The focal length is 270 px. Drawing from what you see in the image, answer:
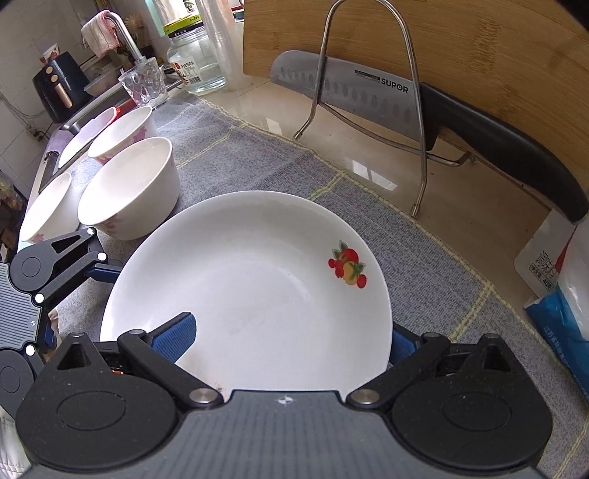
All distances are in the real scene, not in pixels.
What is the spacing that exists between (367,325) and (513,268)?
13.1 cm

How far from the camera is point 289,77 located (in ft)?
0.763

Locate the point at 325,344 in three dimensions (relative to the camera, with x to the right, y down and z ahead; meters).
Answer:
(0.023, 0.051, 0.147)

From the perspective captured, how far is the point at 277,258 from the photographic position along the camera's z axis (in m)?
0.185

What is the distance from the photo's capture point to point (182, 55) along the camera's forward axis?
349mm

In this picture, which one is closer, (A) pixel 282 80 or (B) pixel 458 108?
(B) pixel 458 108

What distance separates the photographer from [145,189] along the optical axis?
7.52 inches

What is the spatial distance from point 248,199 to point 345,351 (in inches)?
4.65

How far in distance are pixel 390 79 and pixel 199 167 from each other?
0.214 meters

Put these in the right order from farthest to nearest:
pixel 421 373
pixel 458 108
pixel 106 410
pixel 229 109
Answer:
pixel 229 109, pixel 458 108, pixel 421 373, pixel 106 410

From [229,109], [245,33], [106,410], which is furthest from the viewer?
[229,109]

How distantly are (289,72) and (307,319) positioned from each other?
0.743 feet

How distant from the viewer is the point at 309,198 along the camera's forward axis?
221 mm

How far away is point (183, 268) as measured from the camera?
19.7 centimetres

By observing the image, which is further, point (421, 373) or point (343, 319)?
point (343, 319)

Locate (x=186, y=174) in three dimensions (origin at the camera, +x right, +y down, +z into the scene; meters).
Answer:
(-0.108, -0.086, 0.279)

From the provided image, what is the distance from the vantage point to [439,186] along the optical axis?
20.0cm

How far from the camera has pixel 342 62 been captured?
0.173 m

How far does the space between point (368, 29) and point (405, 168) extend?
0.124 meters

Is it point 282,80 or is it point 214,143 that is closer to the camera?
point 282,80

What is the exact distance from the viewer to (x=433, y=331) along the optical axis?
14.3 centimetres

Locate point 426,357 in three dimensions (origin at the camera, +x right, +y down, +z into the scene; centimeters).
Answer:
(4.3, 3.2, 7.1)

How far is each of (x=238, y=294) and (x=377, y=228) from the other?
0.355 feet
